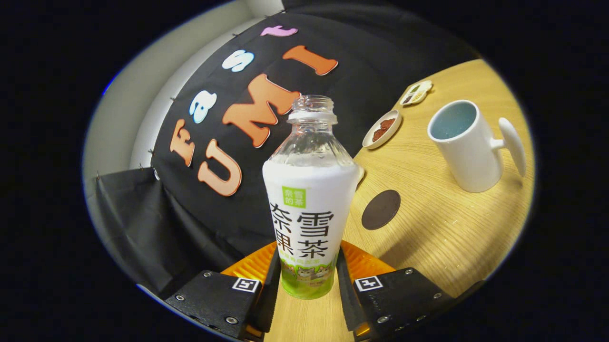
(1) Given 100 millimetres, is the bottle at pixel (308, 199) nearer the camera than that? Write 1 for yes and 0 for no.
Solution: 1
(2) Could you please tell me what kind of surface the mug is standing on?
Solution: It is standing on a light wooden tabletop.
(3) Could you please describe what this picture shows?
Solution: A fisheye view shows a gripper holding a clear bottle with a white and green label over a wooden table, with a mug, small dishes and a dark disc nearby, and colourful letters on a black backdrop.
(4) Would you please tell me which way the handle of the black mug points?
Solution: The mug is actually white on the outside rather than black, and its handle points to the right.
